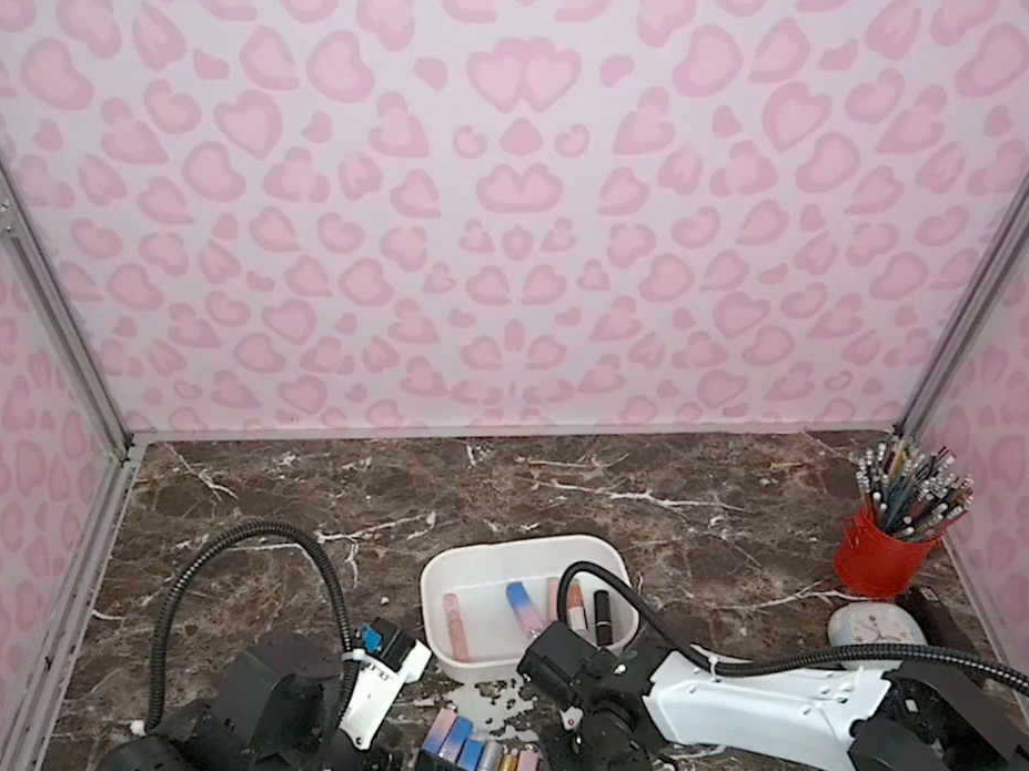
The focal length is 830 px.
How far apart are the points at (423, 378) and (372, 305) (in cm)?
13.6
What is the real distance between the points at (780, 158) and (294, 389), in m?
0.709
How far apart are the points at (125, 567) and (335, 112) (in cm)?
62.8
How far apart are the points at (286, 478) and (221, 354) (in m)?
0.197
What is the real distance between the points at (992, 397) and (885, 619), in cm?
35.2
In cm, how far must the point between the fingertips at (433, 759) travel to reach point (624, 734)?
16.3
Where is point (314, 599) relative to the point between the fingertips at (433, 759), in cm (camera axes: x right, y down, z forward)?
-16.8, -9.4, 35.7
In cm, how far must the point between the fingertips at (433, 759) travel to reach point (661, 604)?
45.1
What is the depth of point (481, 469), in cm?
120.0
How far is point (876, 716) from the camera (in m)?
0.503
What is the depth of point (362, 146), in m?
0.954
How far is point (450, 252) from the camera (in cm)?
106.1
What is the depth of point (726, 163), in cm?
96.8
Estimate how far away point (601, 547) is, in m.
1.025
